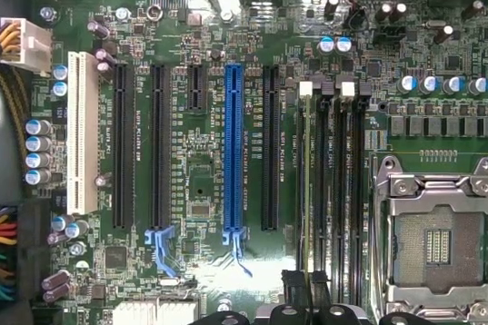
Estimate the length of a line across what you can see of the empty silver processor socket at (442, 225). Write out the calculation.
Physical size ≈ 8.3 cm
Edges: (441, 320), (443, 174)
Size in the image = sqrt((443 - 441)^2 + (320 - 174)^2) = 146 px
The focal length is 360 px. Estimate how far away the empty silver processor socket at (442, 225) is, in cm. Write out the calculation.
Depth = focal length * physical size / size in the image = 360 * 8.3 / 146 = 20.5 cm
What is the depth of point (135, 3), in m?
0.201
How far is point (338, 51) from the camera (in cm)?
19.9
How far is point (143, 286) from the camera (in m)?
0.203
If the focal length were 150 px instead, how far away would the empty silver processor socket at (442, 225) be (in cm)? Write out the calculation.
Depth = focal length * physical size / size in the image = 150 * 8.3 / 146 = 8.5 cm
